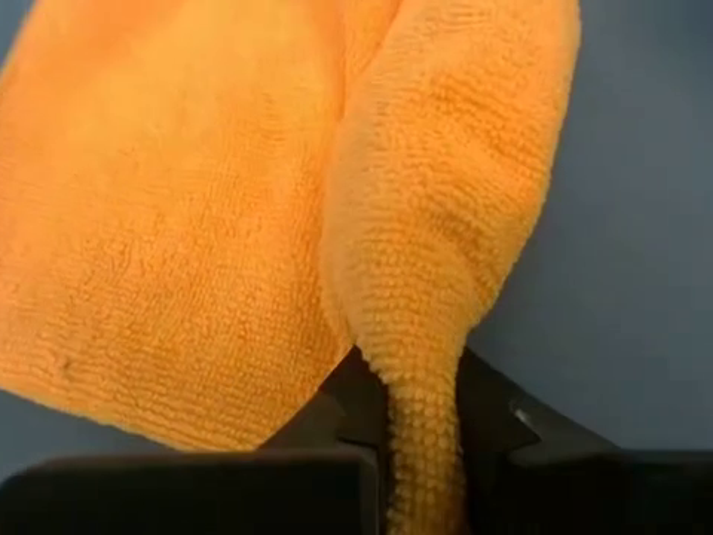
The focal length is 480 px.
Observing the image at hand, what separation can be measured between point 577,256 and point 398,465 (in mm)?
74

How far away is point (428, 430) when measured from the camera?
7.6cm

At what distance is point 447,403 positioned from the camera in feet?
0.25

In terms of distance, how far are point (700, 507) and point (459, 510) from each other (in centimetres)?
4.3

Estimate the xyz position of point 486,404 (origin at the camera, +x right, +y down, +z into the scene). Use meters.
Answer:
(0.019, 0.020, 0.070)

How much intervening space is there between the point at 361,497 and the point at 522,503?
0.03m

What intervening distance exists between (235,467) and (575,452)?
0.04 meters

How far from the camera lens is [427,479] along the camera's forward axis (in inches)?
2.93

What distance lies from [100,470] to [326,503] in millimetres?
17

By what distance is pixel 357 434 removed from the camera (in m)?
0.06

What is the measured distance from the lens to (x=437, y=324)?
0.09m

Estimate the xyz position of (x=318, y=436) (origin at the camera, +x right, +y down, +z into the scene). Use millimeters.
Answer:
(-5, 22, 62)

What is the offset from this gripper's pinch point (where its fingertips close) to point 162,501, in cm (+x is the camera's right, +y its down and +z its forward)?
(-2.7, -0.2, -7.3)

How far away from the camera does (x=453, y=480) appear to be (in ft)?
0.24

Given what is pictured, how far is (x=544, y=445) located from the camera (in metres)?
0.06

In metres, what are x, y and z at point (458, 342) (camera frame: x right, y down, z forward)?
(0.020, 0.015, 0.093)

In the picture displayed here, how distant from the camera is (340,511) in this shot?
0.119ft

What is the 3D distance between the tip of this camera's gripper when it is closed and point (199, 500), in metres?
0.08

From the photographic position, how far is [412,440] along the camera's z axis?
0.08 m

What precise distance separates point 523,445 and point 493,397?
1.4cm
